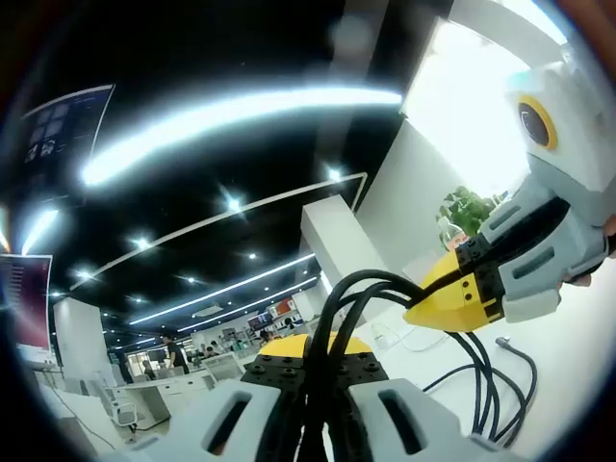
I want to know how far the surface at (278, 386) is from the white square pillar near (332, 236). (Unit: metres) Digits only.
3.02

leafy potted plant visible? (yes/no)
yes

